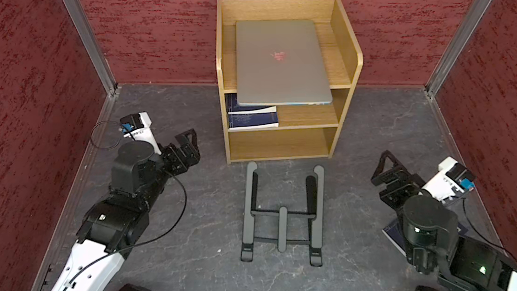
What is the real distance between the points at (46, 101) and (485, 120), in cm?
123.8
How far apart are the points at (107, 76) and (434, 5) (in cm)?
110.8
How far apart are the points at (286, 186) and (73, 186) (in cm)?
64.7
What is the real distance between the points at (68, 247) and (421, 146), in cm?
105.9
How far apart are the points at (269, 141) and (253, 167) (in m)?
0.189
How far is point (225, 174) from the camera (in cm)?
101.9
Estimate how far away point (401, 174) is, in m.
0.599
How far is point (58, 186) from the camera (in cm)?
96.2
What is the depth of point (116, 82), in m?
1.258
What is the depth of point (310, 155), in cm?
102.3
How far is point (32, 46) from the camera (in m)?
0.839
